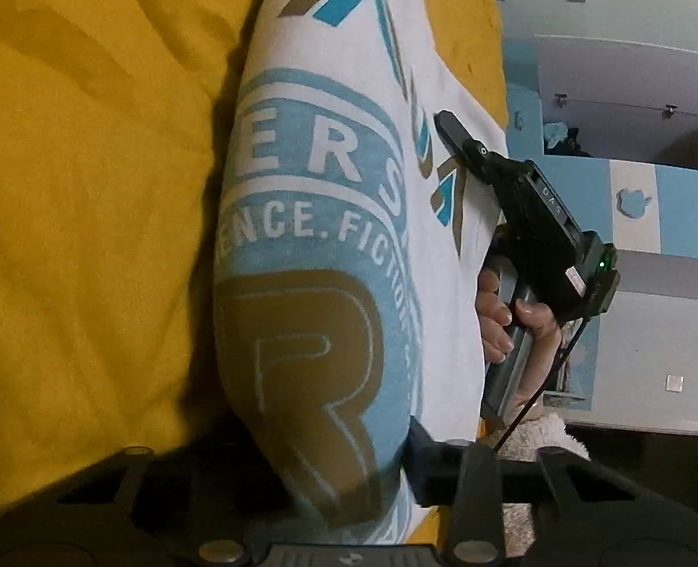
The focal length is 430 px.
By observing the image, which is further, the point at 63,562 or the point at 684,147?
the point at 684,147

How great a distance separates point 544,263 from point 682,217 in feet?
5.278

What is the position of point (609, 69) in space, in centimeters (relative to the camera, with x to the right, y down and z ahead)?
(116.0, -99.6, 153.4)

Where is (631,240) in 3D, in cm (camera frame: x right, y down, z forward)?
(110.9, -19.3, 145.0)

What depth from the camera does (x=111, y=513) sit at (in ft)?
0.202

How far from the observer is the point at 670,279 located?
1688 millimetres

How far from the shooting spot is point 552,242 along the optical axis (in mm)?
303

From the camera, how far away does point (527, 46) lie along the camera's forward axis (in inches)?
72.18

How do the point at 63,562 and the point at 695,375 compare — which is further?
the point at 695,375

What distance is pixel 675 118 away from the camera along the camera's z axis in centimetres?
160.1

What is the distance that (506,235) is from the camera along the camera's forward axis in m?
0.328

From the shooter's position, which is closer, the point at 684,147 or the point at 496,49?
the point at 496,49

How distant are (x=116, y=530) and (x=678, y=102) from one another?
2.356m

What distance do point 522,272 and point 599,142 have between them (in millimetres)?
2188

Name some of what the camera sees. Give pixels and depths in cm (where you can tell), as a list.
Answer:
- blue-and-white shelving (696, 208): 133.8 cm
- yellow bedspread (28, 197)

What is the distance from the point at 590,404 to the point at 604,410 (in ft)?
0.430

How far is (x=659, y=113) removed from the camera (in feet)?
5.316

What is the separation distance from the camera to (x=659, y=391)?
183.8 cm
